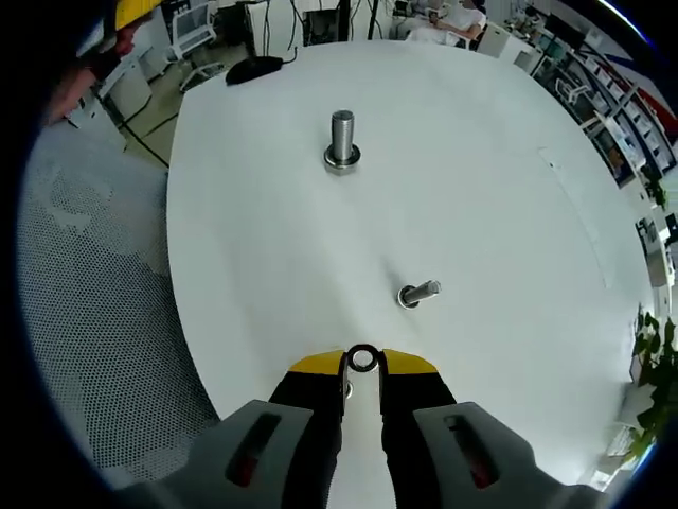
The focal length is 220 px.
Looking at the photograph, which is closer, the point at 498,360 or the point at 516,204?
the point at 498,360

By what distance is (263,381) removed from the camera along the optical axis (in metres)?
0.16

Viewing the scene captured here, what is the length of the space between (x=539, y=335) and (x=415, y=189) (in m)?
0.23

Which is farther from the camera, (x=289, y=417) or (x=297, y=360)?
(x=297, y=360)

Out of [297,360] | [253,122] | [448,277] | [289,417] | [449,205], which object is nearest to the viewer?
[289,417]

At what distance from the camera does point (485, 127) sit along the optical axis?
28.0cm

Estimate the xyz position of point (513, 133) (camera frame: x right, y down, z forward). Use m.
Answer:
(0.286, -0.219, 0.291)

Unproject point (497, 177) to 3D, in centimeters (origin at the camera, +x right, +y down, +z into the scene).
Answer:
(18.8, -10.1, 24.5)

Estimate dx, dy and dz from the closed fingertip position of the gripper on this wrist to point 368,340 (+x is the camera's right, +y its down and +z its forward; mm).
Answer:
(-2, 17, 48)

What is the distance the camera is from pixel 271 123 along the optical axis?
24.4 centimetres

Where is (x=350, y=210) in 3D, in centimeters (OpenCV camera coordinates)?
(-0.6, -4.0, 21.0)

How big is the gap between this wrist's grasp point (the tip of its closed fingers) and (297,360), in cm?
7.9

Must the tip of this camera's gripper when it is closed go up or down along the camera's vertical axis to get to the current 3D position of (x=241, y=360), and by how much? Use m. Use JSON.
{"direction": "down", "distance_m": 0.038}

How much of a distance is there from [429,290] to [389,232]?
0.284ft

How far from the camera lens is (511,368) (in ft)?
0.56

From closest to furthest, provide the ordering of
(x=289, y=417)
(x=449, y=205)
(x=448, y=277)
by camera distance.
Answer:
(x=289, y=417), (x=448, y=277), (x=449, y=205)

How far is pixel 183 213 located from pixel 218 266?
0.09 metres

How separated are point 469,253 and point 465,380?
125 mm

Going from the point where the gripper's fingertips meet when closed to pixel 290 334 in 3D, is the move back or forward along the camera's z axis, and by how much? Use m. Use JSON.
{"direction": "forward", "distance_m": 0.044}

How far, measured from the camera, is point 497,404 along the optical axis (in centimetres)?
15.9

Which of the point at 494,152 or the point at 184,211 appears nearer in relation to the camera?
the point at 184,211

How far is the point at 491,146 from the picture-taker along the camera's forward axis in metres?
0.27

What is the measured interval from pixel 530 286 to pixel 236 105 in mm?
479

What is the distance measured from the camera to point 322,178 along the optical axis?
220 mm

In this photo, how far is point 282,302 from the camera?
0.18 metres

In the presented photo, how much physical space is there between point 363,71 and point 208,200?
33.5 cm

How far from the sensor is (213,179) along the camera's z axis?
0.21 m
